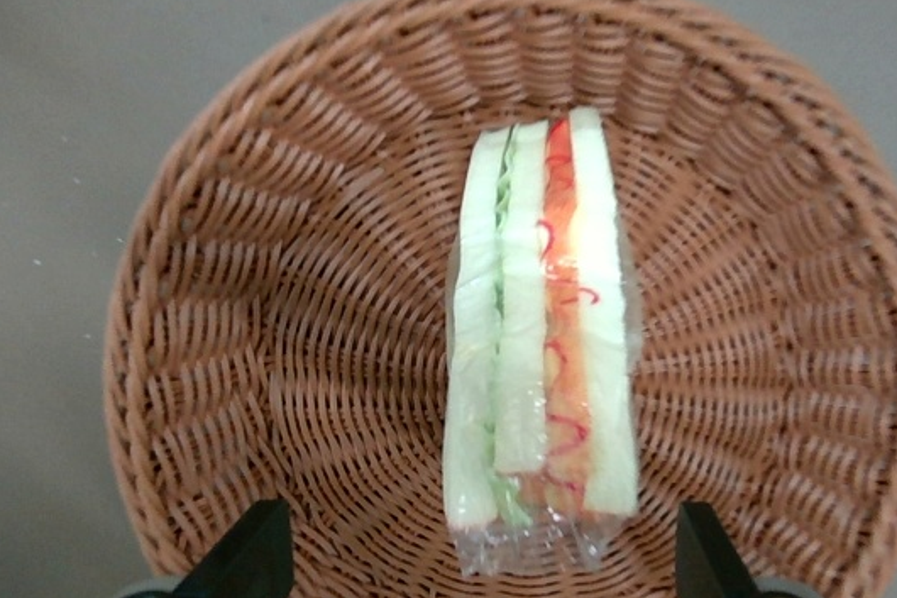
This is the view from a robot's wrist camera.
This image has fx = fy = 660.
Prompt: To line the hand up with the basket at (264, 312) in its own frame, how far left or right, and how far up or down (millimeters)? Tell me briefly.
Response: It's 99 mm left and 30 mm up.

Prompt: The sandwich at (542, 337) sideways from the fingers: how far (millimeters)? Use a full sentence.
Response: The arm's lateral step to align the jaws with the sandwich at (542, 337) is 14 mm right.

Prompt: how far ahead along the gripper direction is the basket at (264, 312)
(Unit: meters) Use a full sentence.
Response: Only counting the approach direction, the basket at (264, 312) is forward of the fingertip plane by 0.111 m.

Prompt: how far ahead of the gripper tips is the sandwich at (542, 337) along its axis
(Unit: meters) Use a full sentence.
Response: The approach-axis offset between the TCP and the sandwich at (542, 337) is 0.022 m.

